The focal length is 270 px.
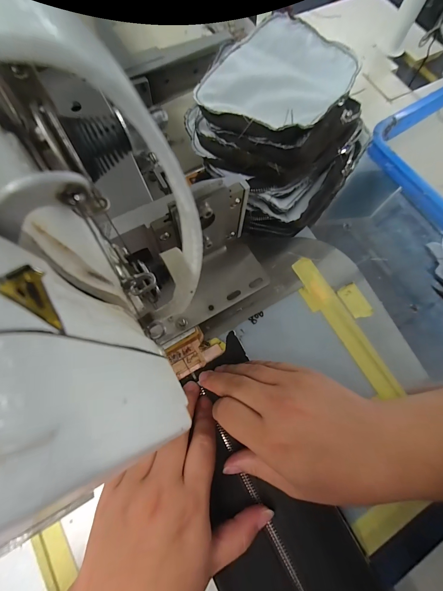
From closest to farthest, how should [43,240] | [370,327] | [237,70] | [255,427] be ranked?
1. [43,240]
2. [255,427]
3. [237,70]
4. [370,327]

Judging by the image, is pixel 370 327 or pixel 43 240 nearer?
pixel 43 240

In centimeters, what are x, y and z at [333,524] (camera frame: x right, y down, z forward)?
(9.6, 19.6, 23.0)

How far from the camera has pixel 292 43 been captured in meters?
0.265

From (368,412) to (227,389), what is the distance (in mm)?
109

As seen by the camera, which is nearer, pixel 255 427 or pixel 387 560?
pixel 255 427

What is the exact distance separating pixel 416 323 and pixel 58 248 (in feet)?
1.126

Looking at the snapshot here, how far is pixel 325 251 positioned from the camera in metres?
0.317

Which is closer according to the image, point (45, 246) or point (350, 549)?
point (45, 246)

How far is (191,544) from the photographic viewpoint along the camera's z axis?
0.186 meters

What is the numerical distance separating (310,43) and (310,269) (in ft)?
0.735

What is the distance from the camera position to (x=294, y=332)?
0.292m

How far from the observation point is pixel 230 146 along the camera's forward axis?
252mm

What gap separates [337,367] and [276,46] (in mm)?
327

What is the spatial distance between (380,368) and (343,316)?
0.206 ft

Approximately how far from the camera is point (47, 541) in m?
0.226

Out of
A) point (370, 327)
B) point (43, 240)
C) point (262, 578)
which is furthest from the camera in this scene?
point (370, 327)

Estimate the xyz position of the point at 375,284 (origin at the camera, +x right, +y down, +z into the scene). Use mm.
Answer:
(177, -13, 308)

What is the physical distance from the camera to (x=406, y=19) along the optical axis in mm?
429

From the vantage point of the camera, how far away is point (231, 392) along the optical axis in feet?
0.723

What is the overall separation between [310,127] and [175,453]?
0.288 m

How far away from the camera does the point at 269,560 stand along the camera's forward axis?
22.4cm

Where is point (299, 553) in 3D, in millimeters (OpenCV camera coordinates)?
(66, 219, 228)
